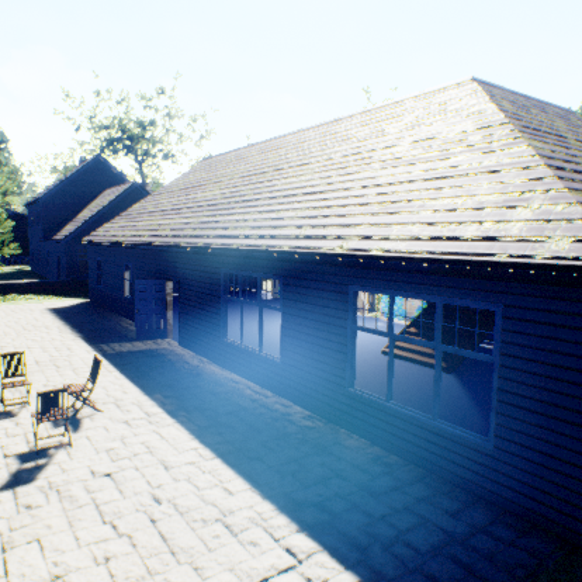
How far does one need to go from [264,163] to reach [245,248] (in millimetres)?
6399

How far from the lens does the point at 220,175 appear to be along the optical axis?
18870 mm

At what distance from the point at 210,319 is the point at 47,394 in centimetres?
628

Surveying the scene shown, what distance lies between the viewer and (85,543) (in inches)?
210

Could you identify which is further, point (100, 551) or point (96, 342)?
point (96, 342)

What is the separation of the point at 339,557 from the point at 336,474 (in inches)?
74.7

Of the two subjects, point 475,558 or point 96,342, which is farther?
point 96,342

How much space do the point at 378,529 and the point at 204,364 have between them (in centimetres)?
806

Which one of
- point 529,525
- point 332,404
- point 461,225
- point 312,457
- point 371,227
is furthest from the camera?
point 332,404

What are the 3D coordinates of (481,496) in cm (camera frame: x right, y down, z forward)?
(272, 298, 682)

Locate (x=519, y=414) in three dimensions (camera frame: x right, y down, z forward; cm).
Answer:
(301, 163, 631)

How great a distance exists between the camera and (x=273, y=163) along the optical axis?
619 inches

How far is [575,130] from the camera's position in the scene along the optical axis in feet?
39.9

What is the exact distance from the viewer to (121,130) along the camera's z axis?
54.1 metres

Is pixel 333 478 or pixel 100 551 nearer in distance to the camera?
pixel 100 551

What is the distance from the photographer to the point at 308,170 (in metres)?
13.1

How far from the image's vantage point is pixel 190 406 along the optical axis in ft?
32.2

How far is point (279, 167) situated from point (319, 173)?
2.95 metres

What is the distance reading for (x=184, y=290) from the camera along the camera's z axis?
48.0ft

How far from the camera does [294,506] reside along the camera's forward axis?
636 cm

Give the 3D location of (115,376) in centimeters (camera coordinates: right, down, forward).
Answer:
(-475, 228, 1176)

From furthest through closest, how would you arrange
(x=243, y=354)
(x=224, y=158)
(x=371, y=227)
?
(x=224, y=158), (x=243, y=354), (x=371, y=227)

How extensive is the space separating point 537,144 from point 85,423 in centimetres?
1003
